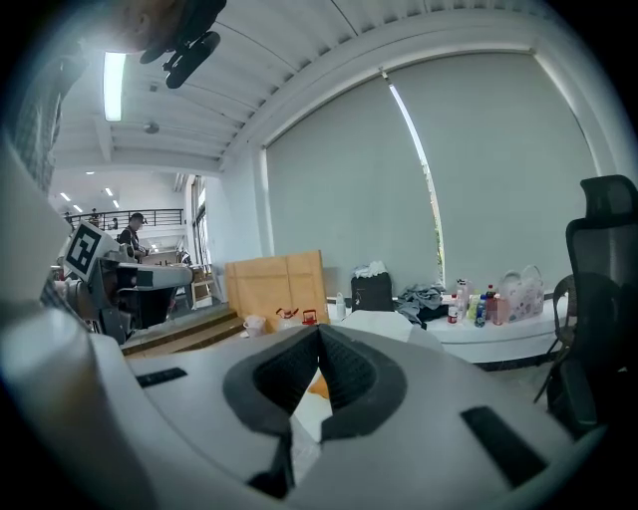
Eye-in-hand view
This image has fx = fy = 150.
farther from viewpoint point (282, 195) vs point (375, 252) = Point (282, 195)
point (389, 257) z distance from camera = 1.2 metres
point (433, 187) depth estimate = 0.9 metres
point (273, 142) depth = 1.7 metres
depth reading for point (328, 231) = 1.4 metres
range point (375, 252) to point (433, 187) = 0.7 metres
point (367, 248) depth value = 1.2 metres
